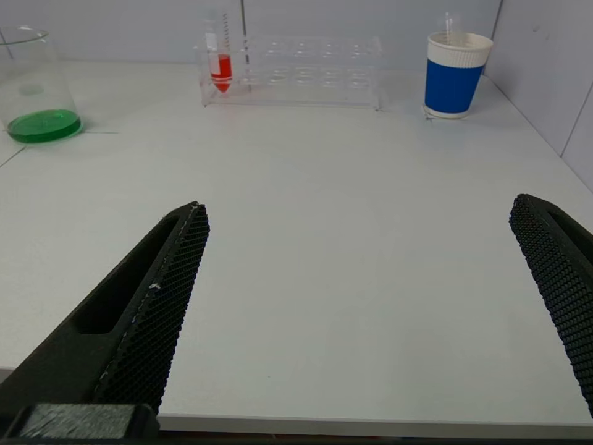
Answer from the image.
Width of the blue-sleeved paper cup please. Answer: ~6.3 centimetres
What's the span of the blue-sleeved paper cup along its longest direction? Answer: ~8.9 centimetres
